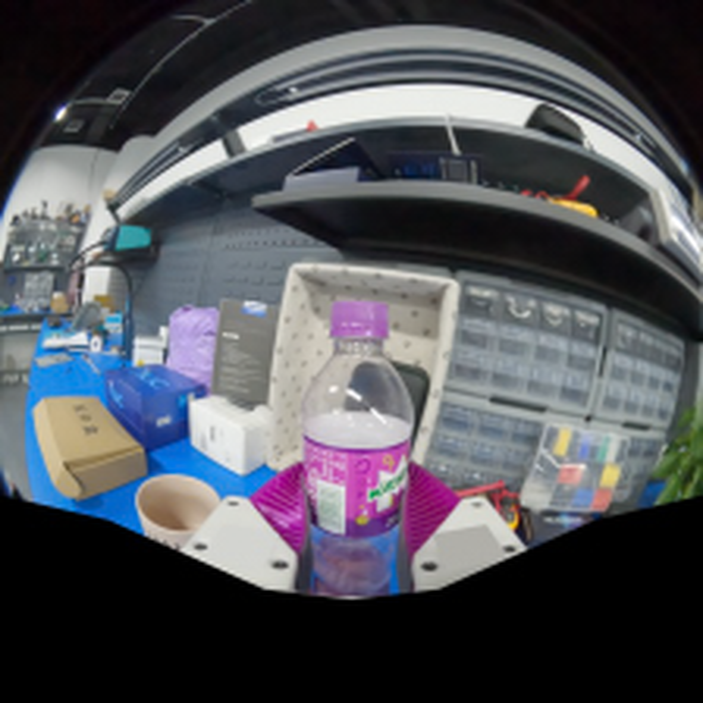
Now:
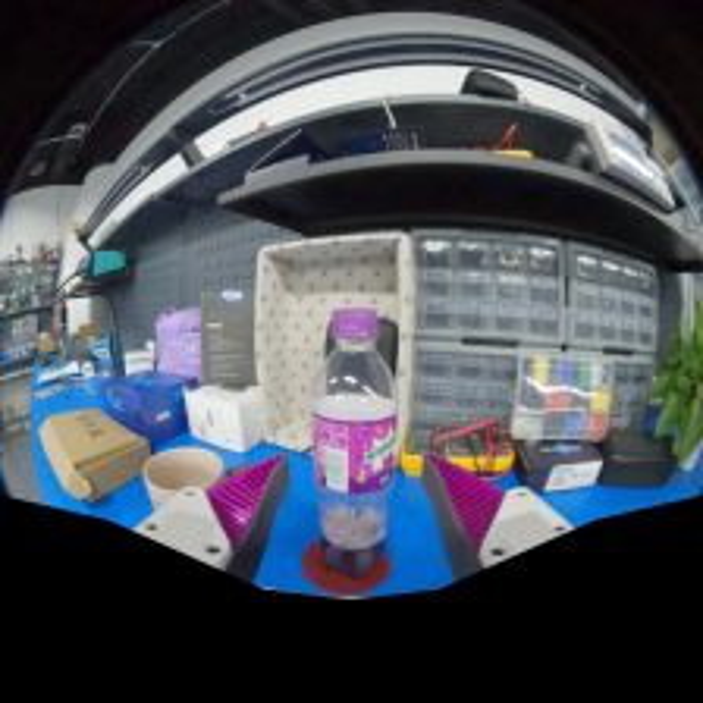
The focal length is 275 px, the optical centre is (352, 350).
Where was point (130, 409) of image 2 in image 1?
[130, 408]
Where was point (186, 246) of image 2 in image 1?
[215, 238]
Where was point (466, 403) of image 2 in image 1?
[480, 461]
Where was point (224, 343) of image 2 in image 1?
[239, 356]
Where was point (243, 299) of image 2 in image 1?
[266, 313]
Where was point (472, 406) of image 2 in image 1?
[486, 465]
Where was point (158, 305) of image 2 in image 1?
[178, 293]
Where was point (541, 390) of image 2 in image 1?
[558, 462]
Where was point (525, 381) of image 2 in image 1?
[545, 451]
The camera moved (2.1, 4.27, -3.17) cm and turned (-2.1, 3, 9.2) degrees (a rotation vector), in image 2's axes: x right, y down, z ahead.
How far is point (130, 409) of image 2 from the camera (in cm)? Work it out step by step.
In image 1: (130, 408)
Lens distortion: too large to triangulate
Depth by eye ~ 37.7 cm
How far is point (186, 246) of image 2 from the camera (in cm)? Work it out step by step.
In image 1: (215, 238)
Lens distortion: too large to triangulate
Depth by eye ~ 85.9 cm
